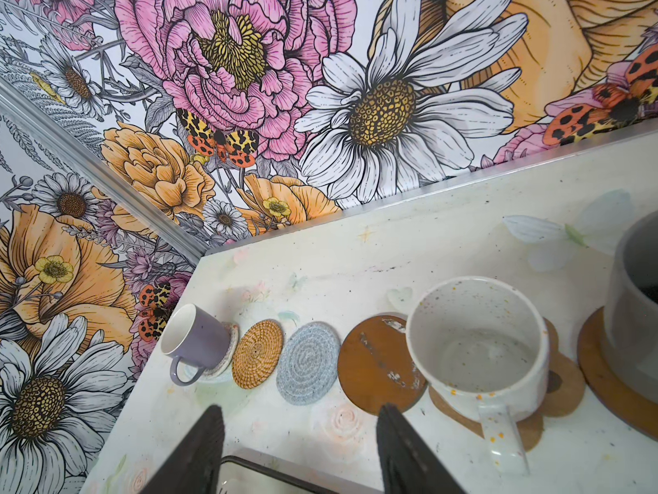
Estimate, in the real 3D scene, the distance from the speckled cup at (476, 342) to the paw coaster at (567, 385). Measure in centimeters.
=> roughly 6.8 cm
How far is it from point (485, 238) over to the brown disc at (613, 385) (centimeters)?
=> roughly 17.8 cm
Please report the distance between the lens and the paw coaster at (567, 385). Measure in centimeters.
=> roughly 24.9 cm
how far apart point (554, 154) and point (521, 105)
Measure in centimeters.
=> roughly 7.6 cm
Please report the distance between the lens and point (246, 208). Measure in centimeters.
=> roughly 65.0 cm
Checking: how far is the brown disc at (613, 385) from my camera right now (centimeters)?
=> roughly 23.3 cm
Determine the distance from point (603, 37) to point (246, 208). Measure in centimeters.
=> roughly 58.8 cm
